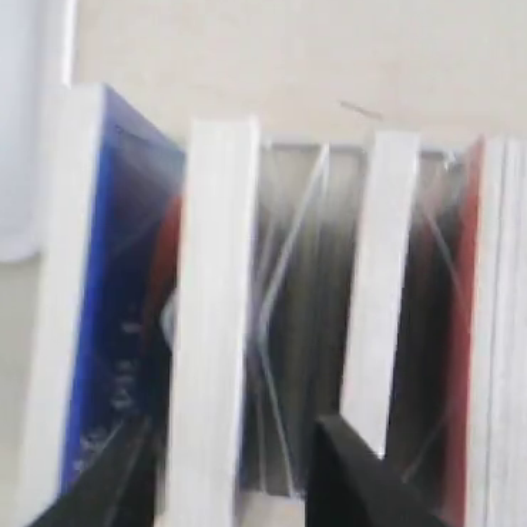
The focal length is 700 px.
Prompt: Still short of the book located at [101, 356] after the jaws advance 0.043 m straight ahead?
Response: Yep

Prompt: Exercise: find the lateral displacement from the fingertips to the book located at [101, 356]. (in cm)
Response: 4 cm to the left

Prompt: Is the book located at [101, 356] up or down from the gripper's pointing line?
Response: Down

